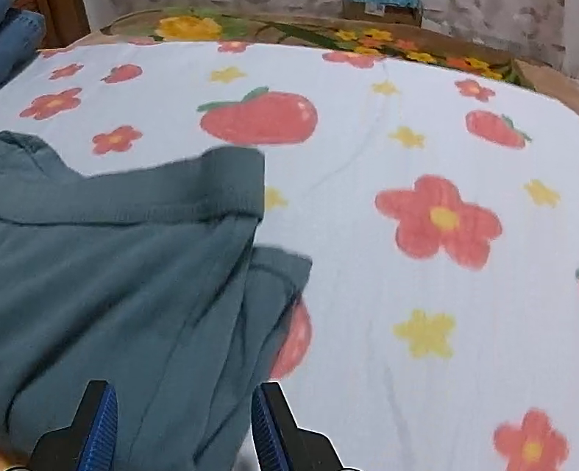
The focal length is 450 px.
Checking: how far is the spot at (62, 302) from my camera right now? Answer in centimetres.
16
Is the spot at (529, 26) farther from the camera than the spot at (239, 45), or is it the other way around?
spot at (529, 26)
Depth comparison between the spot at (572, 317) and the spot at (491, 55): which is farther?
spot at (491, 55)
Please report the distance between the lens and the spot at (36, 227). Answer in centimetres.
20
What's the range from the camera to the spot at (402, 412)? Answer in centimetres.
16
How far off is the spot at (529, 26) from the spot at (491, 55)? Answer in centimetres.
65
